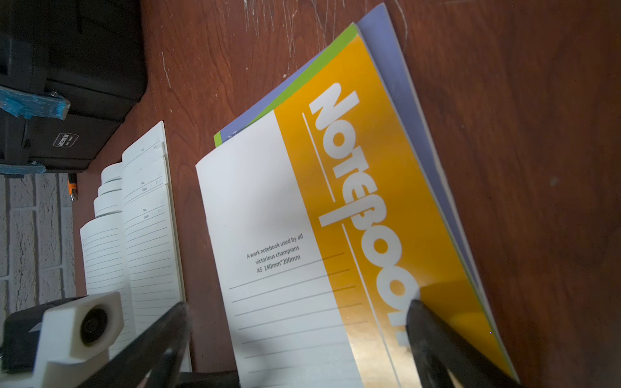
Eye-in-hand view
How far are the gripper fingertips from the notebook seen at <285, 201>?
I'd put it at 0.065 m.

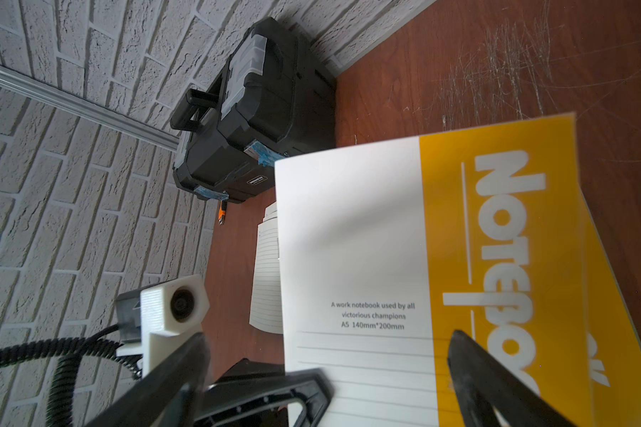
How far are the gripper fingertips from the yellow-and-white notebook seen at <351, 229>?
I'd put it at 0.057 m.

